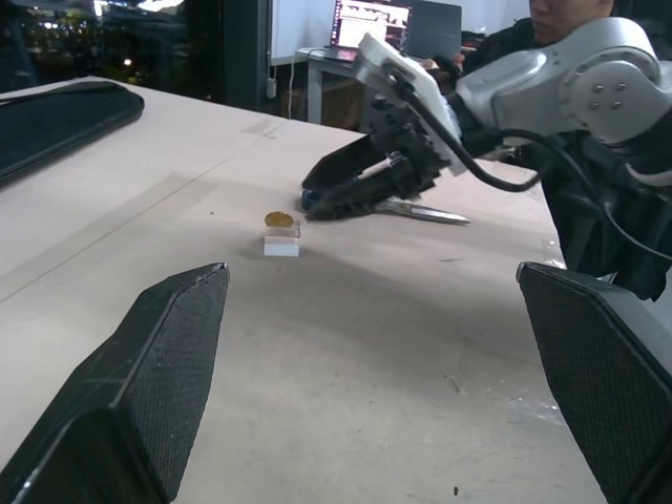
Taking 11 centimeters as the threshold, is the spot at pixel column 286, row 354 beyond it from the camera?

Yep.

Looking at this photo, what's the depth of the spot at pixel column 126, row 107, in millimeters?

Approximately 549 millimeters.

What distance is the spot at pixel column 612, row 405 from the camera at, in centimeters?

Approximately 6.7 centimeters.

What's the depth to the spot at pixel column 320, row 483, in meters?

Approximately 0.189 meters.

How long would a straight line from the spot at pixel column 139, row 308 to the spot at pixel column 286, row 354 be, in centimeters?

Approximately 18.5 centimeters.

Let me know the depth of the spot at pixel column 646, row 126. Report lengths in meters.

Approximately 0.256 meters.

